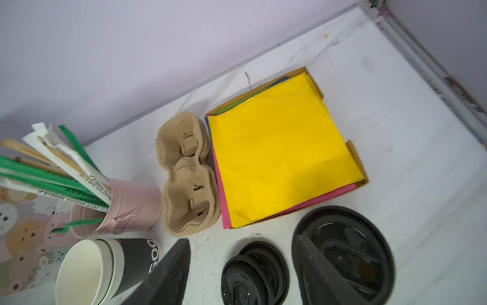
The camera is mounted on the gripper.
If the camera swivels sideways, in which direction, right or left, does the black lid at pixel (349, 240) get centred before it is lost?
(1) left (2) right
2
Suppose the pink holder at pixel (136, 207) and a cup placed at the exact middle of the image trade positions. Which way does the cup travel, right or left?
(1) right (2) left
2
